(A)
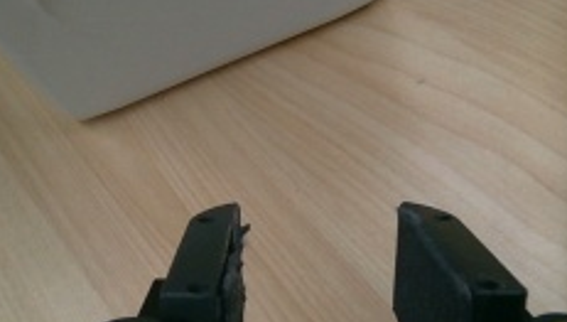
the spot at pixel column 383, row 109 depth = 21.5 cm
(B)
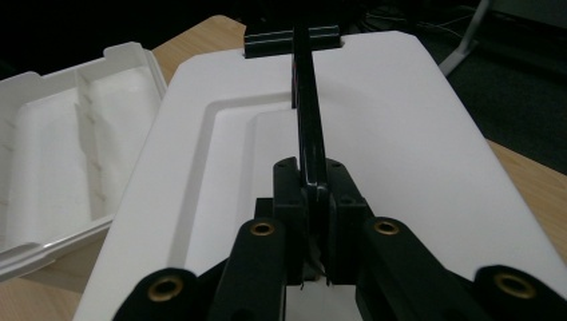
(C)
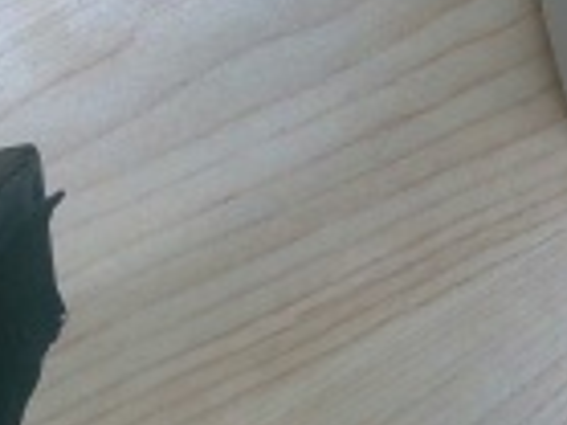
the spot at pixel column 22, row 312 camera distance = 9.9 cm
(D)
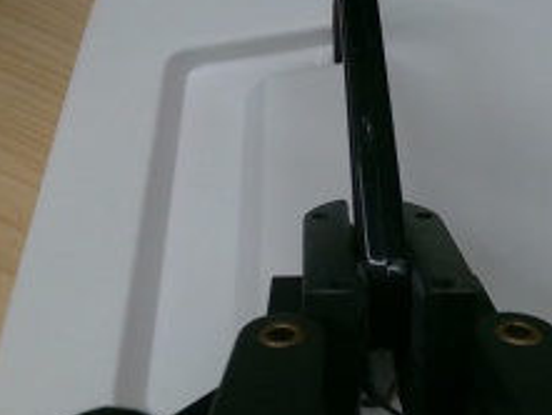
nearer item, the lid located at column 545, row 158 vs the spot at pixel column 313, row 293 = the spot at pixel column 313, row 293
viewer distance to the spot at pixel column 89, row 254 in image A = 20.7 cm
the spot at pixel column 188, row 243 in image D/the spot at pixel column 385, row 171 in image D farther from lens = the spot at pixel column 188, row 243 in image D
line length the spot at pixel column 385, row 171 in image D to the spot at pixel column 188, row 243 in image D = 10.6 cm
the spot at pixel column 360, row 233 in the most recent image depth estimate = 8.6 cm
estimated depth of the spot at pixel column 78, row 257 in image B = 25.3 cm
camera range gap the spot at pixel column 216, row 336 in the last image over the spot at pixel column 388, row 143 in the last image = 7.3 cm
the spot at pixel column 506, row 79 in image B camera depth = 134.0 cm
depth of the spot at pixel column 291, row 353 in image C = 19.6 cm
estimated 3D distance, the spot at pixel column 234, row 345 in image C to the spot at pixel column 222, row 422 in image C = 1.7 cm
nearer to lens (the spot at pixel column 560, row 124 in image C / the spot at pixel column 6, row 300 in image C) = the spot at pixel column 6, row 300 in image C
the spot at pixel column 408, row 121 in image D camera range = 18.1 cm
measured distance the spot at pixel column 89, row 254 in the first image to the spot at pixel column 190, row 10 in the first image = 10.2 cm
